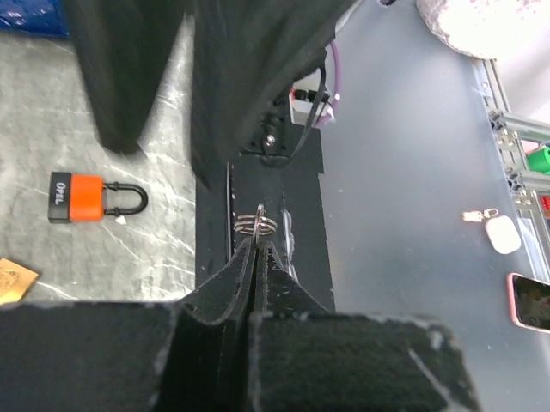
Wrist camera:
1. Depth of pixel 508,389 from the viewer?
I'd estimate 45 cm.
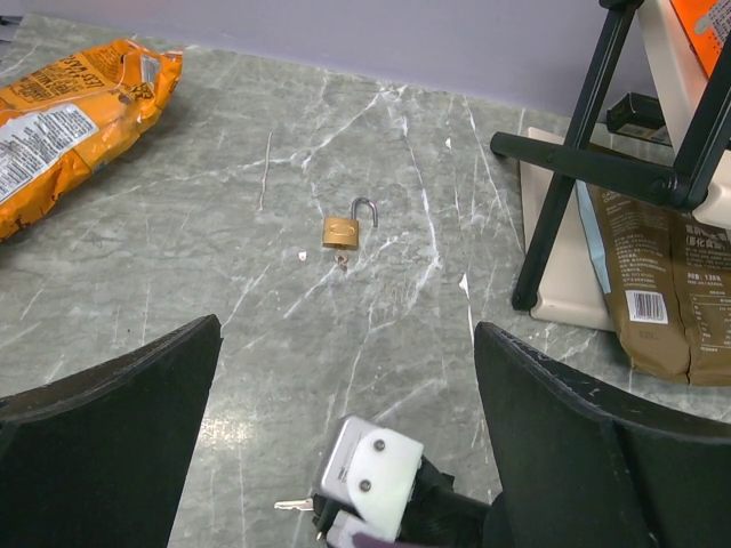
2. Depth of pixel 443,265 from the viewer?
I'd estimate 49 cm.
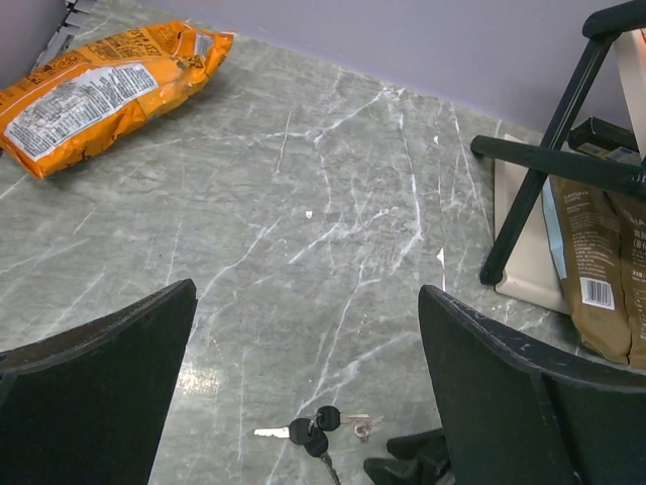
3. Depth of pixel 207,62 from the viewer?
I'd estimate 44 cm.
